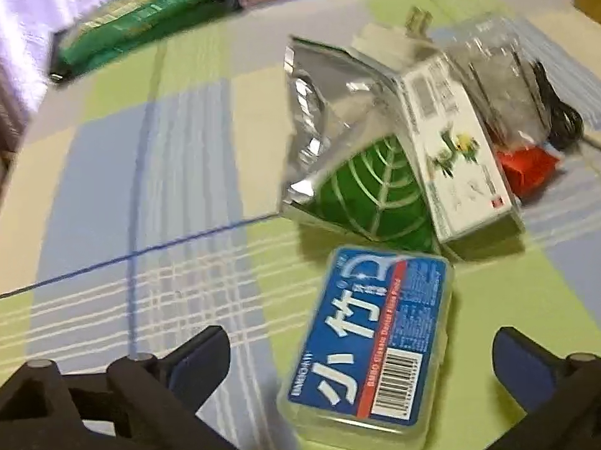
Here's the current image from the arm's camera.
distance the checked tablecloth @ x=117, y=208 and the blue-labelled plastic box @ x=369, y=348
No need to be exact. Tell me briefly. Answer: Somewhere around 0.21m.
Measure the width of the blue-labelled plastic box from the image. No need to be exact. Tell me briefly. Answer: About 0.05m across.
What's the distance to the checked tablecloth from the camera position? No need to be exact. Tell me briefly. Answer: 0.28m from the camera.
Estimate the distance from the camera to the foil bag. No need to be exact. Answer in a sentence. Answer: Its depth is about 0.23m.
